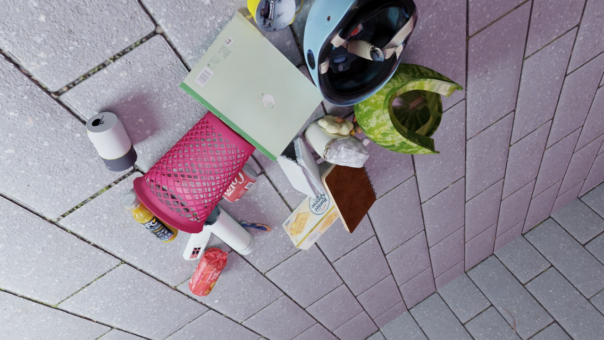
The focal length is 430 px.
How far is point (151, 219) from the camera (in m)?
1.026
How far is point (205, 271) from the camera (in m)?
1.276
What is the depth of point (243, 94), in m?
0.864
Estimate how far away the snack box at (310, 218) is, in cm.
135.1
